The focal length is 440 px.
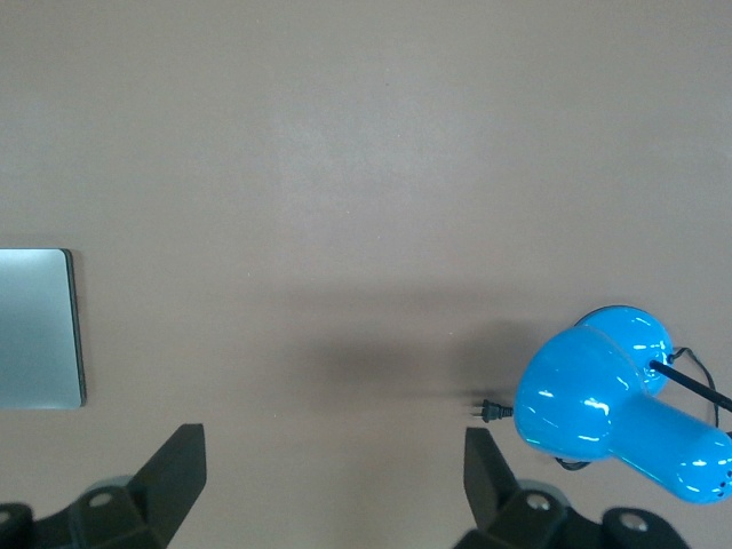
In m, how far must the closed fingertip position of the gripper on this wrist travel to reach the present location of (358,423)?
0.446

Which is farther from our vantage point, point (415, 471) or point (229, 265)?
point (415, 471)

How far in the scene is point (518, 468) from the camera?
595 millimetres

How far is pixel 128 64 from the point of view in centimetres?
52.9

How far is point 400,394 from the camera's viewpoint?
0.582 meters

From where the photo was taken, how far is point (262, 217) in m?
0.552

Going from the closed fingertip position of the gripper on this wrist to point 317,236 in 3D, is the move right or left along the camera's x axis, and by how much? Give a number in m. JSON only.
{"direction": "left", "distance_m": 0.054}

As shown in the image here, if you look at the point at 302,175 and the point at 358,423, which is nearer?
the point at 302,175

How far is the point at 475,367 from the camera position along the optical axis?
576mm

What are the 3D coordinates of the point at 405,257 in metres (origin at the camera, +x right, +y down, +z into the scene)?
(0.046, -0.023, 0.557)

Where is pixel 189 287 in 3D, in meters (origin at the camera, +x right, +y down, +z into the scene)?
(-0.230, 0.015, 0.566)

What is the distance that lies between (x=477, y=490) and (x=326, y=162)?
46.5cm

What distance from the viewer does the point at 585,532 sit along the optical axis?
0.330 ft

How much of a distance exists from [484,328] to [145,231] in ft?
1.470

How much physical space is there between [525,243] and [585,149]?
13.3cm

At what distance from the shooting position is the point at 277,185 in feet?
1.793

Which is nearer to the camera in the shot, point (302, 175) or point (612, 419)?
point (612, 419)

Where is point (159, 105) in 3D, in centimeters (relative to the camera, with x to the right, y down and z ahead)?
(-25.5, -20.8, 53.5)

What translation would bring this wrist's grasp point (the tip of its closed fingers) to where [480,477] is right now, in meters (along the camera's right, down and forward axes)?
(0.043, -0.001, -0.036)

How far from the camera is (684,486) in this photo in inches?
11.04

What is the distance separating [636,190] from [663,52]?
0.162 m

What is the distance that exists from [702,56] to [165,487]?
2.230 feet

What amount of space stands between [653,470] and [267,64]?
0.548 meters

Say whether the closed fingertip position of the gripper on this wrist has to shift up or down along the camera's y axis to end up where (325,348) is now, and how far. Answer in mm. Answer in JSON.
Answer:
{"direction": "down", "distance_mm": 34}

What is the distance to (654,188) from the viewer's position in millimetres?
541
